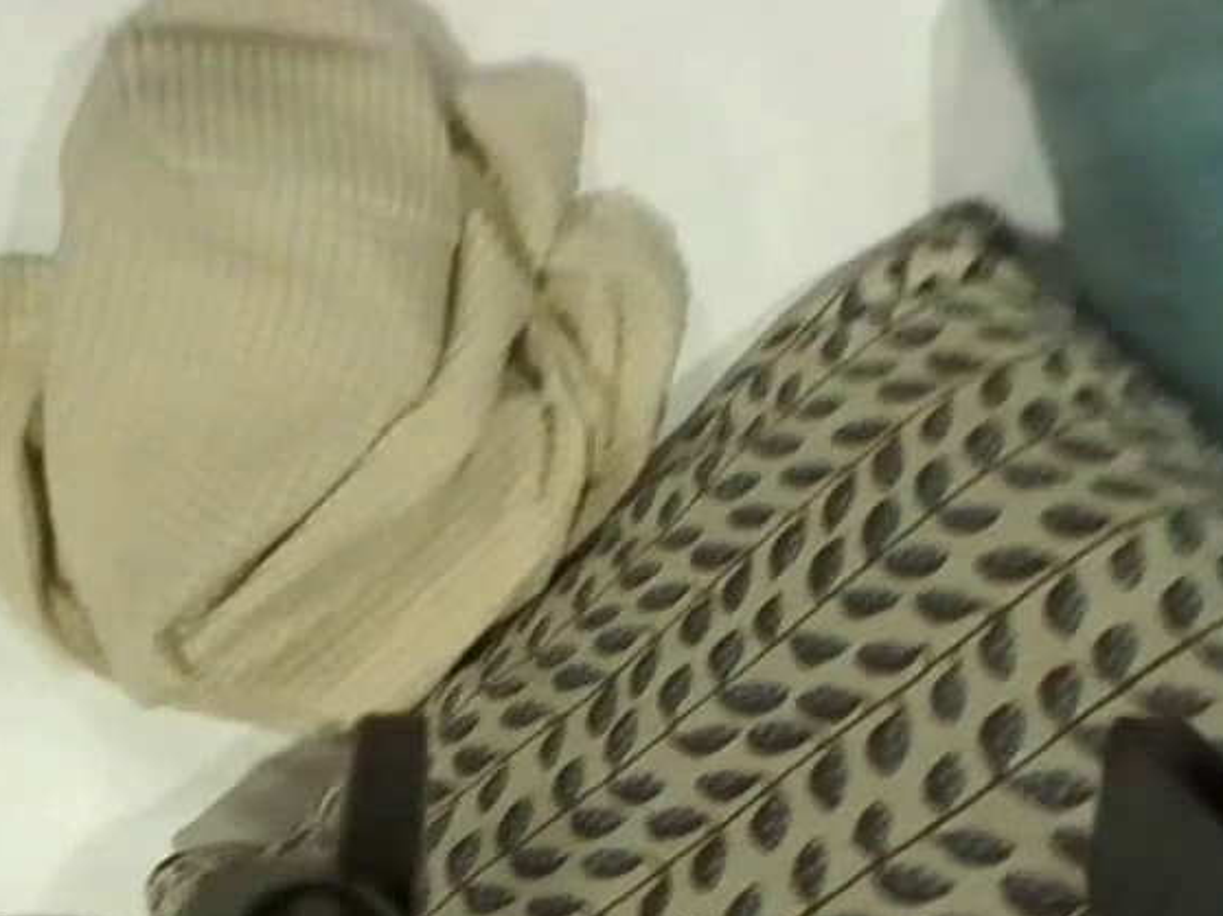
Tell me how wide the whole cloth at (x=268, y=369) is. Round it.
0.29m.
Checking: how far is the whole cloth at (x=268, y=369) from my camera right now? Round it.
0.58m.
